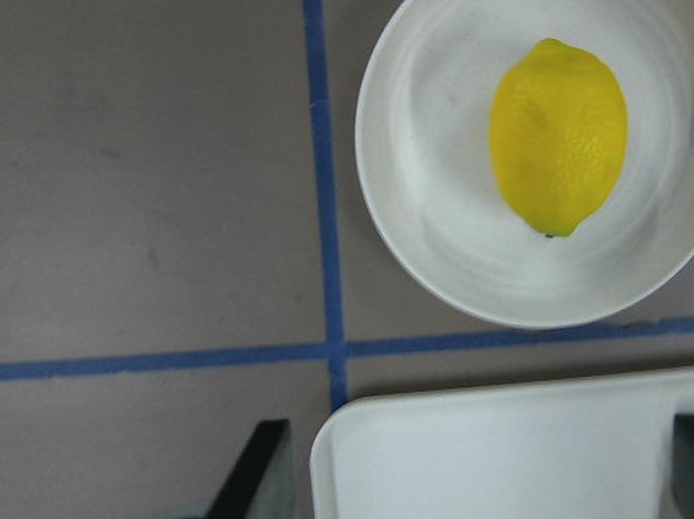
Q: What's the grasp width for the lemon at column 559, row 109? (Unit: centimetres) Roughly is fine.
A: 6
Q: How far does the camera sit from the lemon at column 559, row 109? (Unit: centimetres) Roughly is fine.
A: 27
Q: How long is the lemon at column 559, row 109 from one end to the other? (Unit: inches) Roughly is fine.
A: 4
